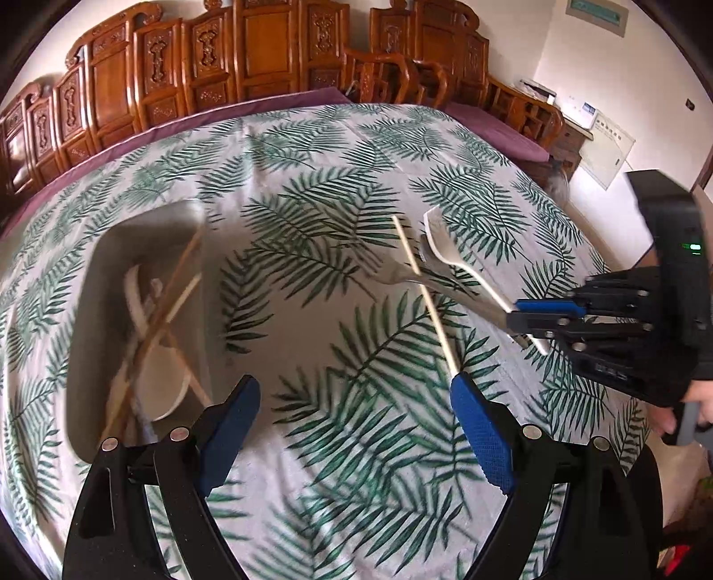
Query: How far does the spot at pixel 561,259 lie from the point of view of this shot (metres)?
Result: That's 0.293 metres.
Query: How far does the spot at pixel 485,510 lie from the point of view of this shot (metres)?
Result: That's 0.137 metres.
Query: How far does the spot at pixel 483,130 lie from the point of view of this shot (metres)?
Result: That's 0.769 metres.
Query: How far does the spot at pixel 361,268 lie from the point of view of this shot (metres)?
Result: That's 0.241 metres.
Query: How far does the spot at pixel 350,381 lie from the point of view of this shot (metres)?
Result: That's 0.185 metres.
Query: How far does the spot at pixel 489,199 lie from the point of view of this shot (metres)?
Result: That's 0.339 metres.
